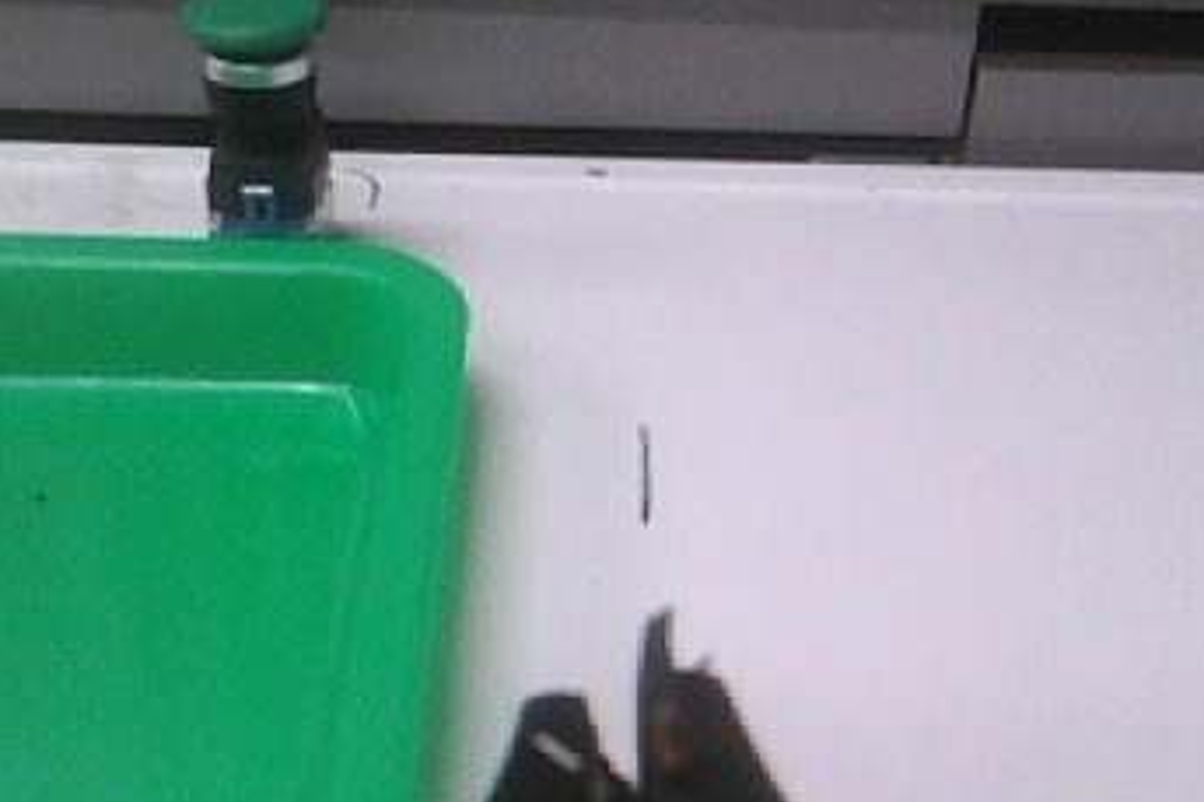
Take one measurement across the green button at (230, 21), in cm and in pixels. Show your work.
Physical span ≈ 3.6 cm
Edges: (180, 21), (323, 21)
Apparent span = 323 - 180 = 143 px
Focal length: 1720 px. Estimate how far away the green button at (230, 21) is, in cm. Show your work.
Distance = focal length · physical span / apparent span = 1720 · 3.6 / 143 = 43.3 cm
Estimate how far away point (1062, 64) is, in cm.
53.9
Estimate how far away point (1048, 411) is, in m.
0.43
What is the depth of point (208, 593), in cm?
35.9
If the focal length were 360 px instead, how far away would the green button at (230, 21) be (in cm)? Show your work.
Distance = focal length · physical span / apparent span = 360 · 3.6 / 143 = 9.1 cm
